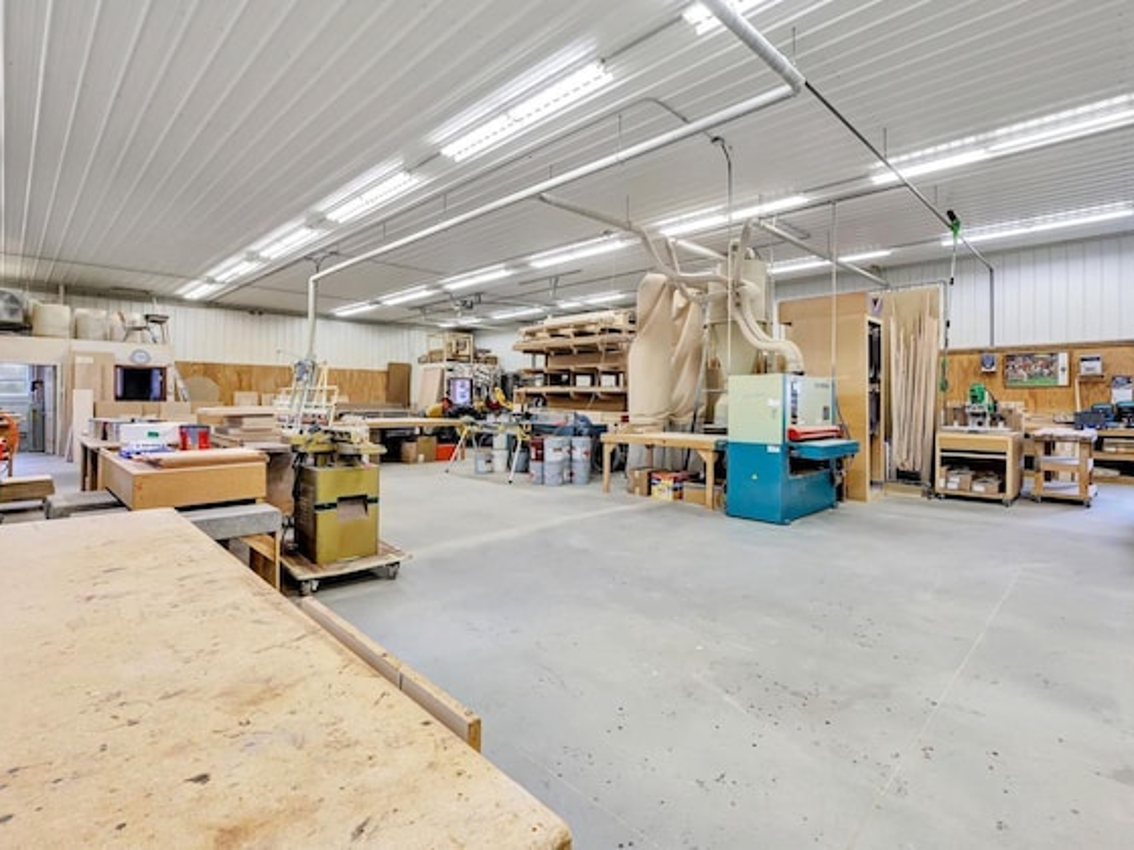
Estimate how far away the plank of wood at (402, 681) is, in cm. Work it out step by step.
Endpoints: (303, 596), (481, 737)
Actual span ≈ 33.5 cm
Apparent span = √((481 − 303)² + (737 − 596)²) = 227 px
Focal length ≈ 570 px
Distance = focal length × actual span ÷ apparent span = 570 × 33.5 ÷ 227 = 84.1 cm
